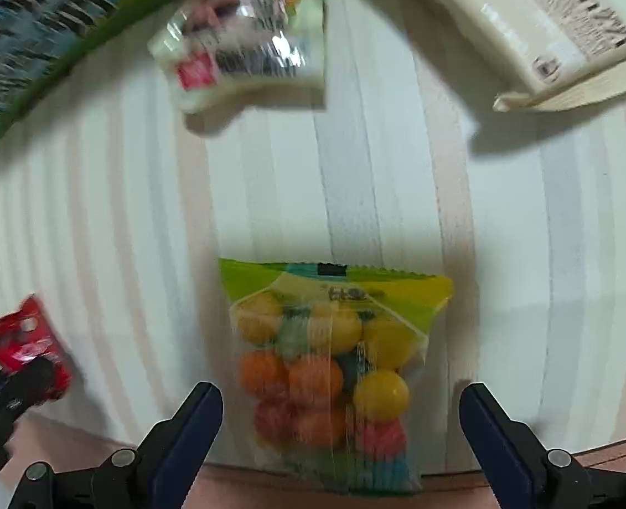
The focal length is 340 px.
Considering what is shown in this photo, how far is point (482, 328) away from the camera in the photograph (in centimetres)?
11.4

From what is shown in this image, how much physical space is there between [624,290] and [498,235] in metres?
0.066

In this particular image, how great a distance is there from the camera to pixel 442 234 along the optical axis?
11.4cm

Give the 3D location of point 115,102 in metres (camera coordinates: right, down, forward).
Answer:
(-0.100, -0.079, 0.139)

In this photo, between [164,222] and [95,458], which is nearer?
[164,222]

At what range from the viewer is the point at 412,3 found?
0.101 metres

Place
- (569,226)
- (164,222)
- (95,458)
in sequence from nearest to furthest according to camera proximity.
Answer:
(569,226) → (164,222) → (95,458)

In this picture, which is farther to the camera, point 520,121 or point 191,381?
point 191,381

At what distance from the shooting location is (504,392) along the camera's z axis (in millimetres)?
115

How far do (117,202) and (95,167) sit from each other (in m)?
0.027

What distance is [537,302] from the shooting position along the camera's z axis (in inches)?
4.23

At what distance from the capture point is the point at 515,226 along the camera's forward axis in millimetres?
107

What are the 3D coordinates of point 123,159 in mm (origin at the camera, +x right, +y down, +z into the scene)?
(-91, -47, 140)

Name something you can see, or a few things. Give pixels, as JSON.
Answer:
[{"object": "red packet", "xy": [24, 345]}, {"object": "candy bag", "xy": [337, 367]}]

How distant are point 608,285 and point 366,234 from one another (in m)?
0.102

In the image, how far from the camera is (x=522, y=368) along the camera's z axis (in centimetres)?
11.1

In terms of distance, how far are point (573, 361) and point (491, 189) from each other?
8.0 centimetres

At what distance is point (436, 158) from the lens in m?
0.111
